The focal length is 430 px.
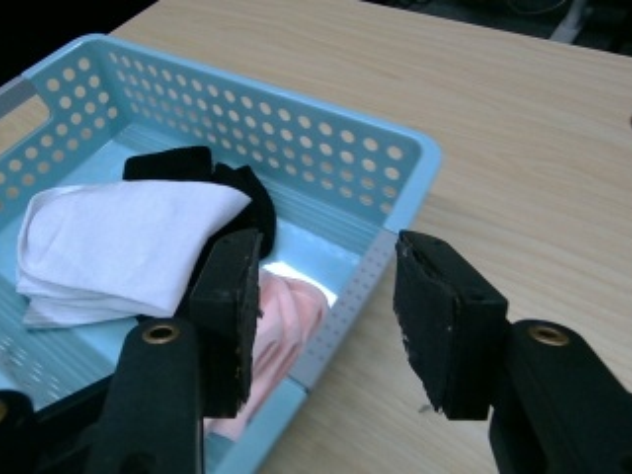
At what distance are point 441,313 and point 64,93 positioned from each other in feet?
1.146

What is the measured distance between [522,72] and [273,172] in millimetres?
247

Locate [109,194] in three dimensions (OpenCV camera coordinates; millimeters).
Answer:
(-136, -28, 274)

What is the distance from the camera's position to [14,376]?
0.175m

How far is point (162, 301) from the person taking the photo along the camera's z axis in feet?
0.775

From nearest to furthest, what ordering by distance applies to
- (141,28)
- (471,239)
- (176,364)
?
(176,364) → (471,239) → (141,28)

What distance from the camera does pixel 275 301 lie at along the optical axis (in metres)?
0.247

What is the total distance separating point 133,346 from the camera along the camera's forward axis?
6.4 cm

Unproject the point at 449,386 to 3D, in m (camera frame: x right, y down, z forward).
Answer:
(0.023, 0.026, 0.076)

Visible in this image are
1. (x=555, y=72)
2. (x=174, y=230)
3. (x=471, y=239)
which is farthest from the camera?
(x=555, y=72)

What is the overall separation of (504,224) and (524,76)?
170 millimetres

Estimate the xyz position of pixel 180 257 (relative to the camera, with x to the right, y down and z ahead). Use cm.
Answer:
(-7.9, 1.2, 24.5)

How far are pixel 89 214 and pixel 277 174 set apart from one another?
0.131 metres

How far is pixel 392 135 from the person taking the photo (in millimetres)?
235

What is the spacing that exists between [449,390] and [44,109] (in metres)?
0.476

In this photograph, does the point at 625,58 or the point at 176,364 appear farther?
the point at 625,58

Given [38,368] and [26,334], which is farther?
[26,334]

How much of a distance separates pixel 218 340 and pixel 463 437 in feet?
0.632

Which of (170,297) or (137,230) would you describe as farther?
(137,230)

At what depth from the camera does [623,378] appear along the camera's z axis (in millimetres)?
234

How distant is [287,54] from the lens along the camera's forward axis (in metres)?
0.435

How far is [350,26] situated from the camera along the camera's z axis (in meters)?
0.457

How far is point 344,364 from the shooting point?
245 millimetres
